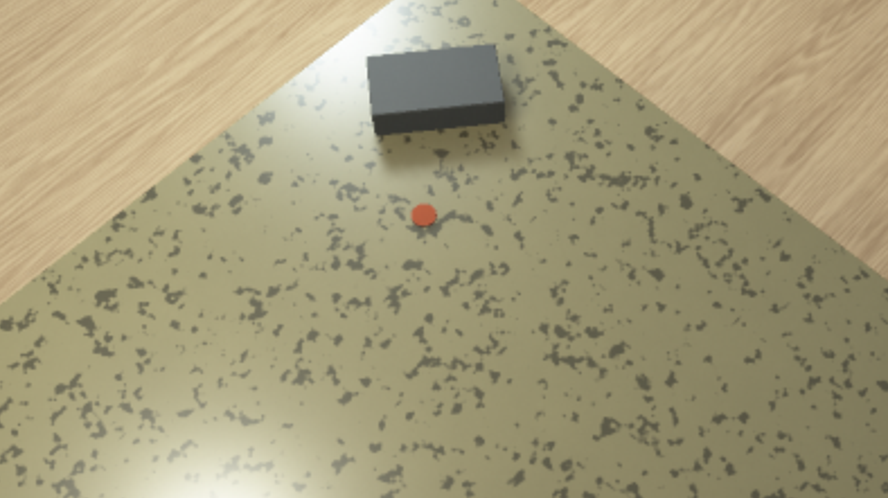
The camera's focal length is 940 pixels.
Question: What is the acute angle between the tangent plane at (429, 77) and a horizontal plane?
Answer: around 0°

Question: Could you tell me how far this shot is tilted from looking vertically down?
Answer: around 28°

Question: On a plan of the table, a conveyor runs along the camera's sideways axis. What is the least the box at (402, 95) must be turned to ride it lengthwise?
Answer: around 6°

